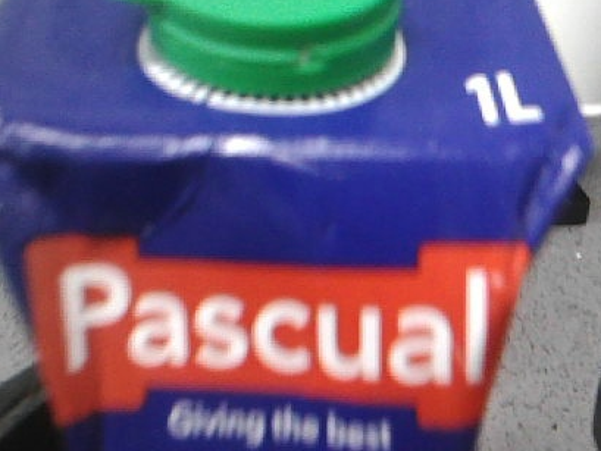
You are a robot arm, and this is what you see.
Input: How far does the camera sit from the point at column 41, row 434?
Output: Roughly 9.3 cm.
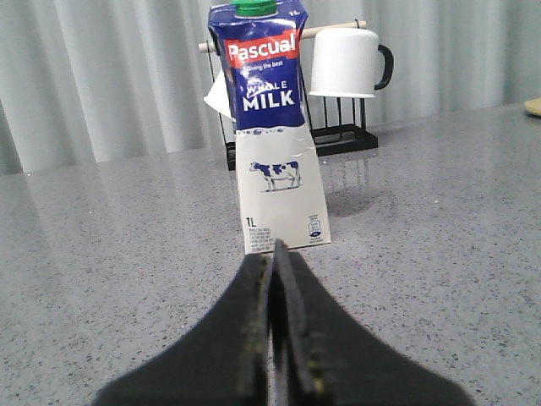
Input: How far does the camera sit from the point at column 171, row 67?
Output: Roughly 72.5 cm.
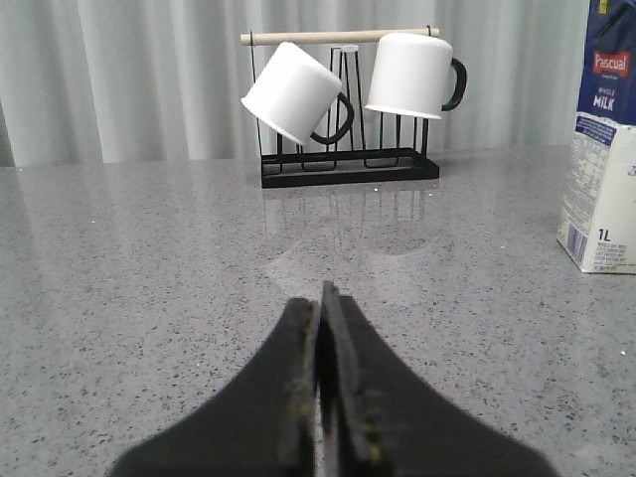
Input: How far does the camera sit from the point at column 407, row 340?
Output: Roughly 29.1 cm.
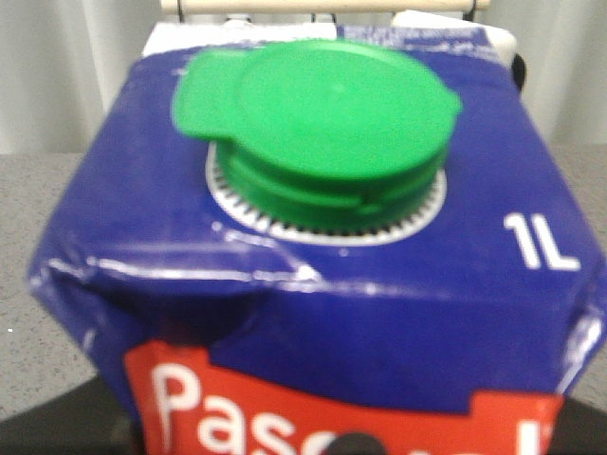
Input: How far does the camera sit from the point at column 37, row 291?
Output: Roughly 5.2 cm.
